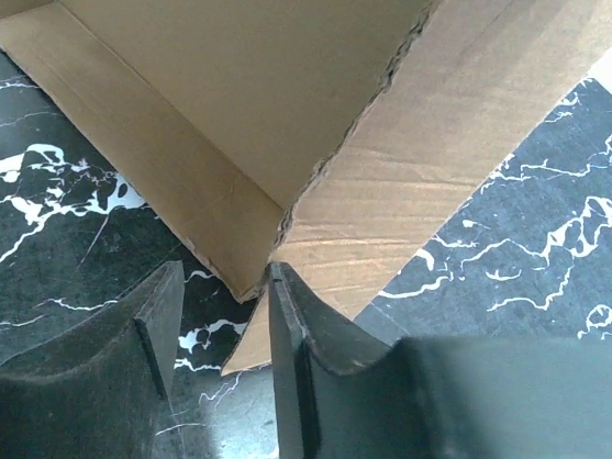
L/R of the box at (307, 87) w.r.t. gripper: Right
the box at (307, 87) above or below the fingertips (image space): Above
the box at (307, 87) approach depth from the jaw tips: 0.090 m
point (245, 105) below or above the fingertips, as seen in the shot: Above
